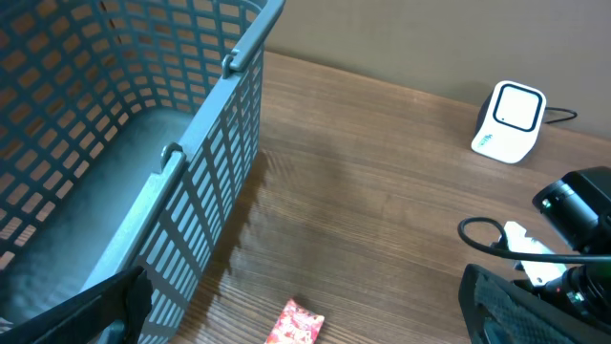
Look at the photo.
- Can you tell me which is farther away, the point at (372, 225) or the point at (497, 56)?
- The point at (497, 56)
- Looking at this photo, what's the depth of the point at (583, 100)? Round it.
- 23 in
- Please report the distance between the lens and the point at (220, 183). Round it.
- 13 in
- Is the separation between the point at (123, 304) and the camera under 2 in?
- No
